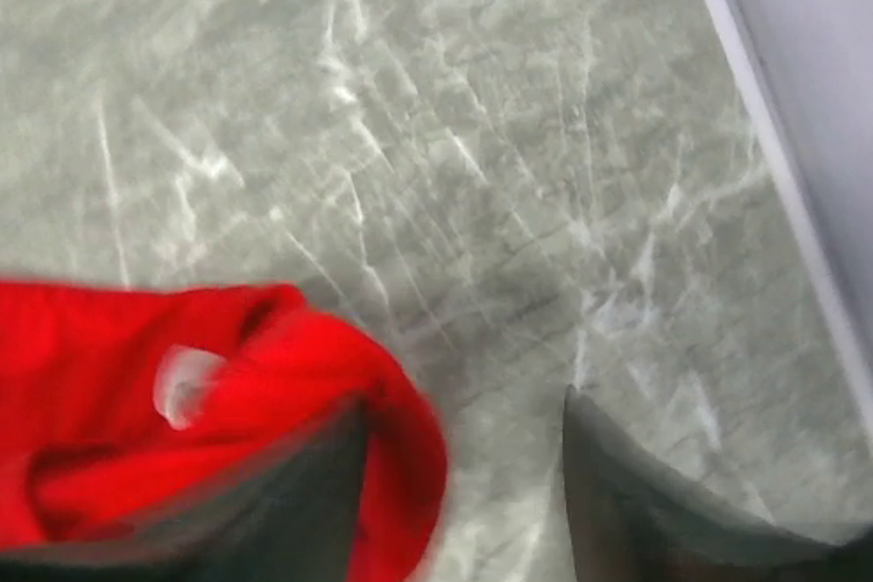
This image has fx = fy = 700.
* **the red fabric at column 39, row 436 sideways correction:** Left by 0.157 m.
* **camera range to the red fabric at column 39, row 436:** 0.249 m.
